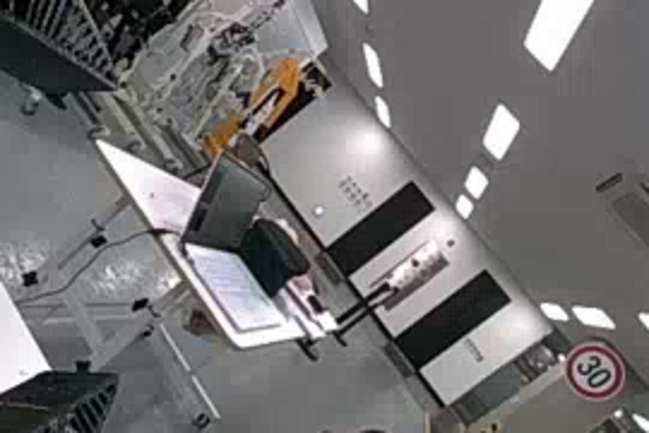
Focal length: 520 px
Question: Would a depth camera at this viewpoint give the round red-rimmed sign a lesser depth reading than the laptop?
Answer: No.

Question: If a robot asked for the leftmost of the laptop and the round red-rimmed sign picked the laptop, did it make a mistake?
Answer: No.

Question: Pushing the round red-rimmed sign in a straight line until it touches the laptop: which way does the round red-rimmed sign travel in the camera's view, left or right?
Answer: Left.

Question: Suppose the round red-rimmed sign and the laptop traded spots. Would the round red-rimmed sign then be farther from the camera than the laptop?
Answer: No.

